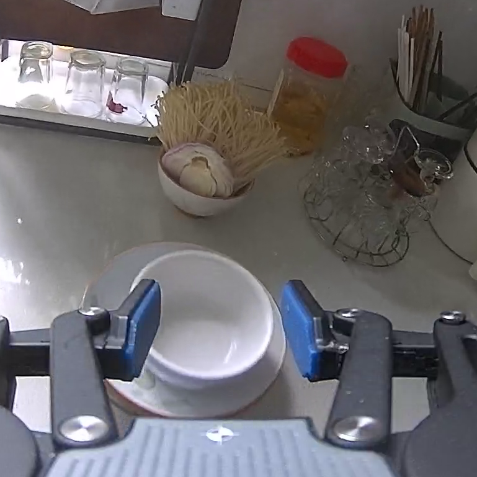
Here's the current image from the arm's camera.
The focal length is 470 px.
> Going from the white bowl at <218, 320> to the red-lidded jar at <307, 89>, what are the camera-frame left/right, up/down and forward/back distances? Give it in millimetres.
right by 128 millimetres, up by 261 millimetres and forward by 248 millimetres
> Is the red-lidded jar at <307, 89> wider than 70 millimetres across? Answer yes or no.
yes
